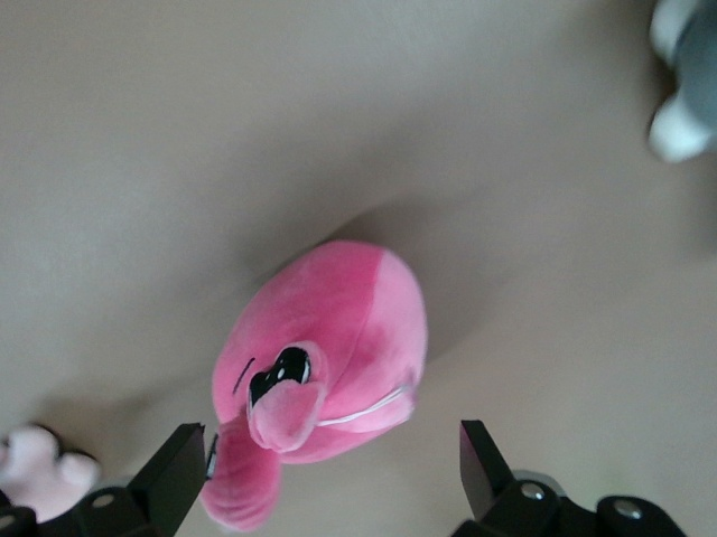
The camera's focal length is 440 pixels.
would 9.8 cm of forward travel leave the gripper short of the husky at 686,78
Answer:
Yes
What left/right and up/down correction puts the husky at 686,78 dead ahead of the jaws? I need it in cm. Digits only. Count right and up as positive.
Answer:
22.2, 16.9
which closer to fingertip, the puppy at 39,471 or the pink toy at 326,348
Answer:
pink toy
